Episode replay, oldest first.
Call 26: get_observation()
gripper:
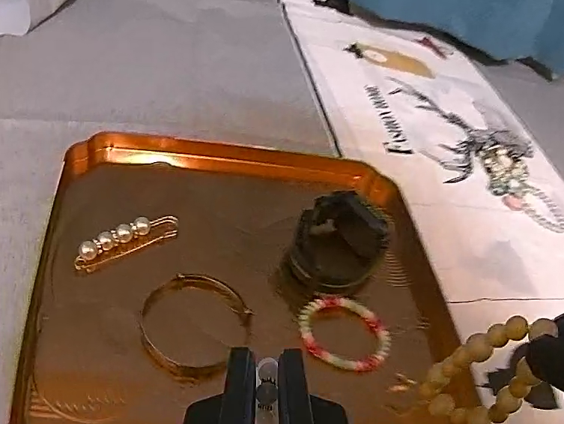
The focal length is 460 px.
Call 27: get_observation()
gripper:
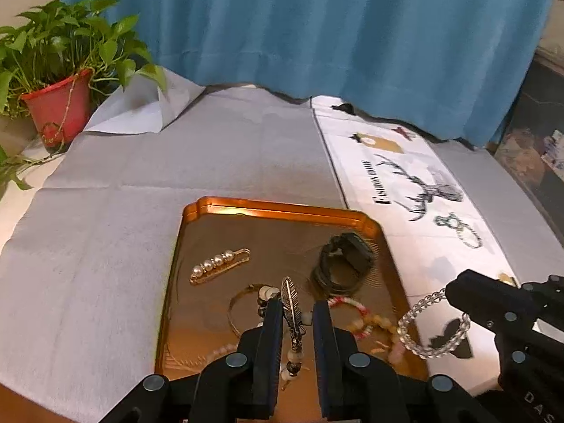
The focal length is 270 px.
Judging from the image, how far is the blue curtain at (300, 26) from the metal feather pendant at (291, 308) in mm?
Approximately 605 millimeters
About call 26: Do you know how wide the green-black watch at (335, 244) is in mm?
Approximately 60 millimeters
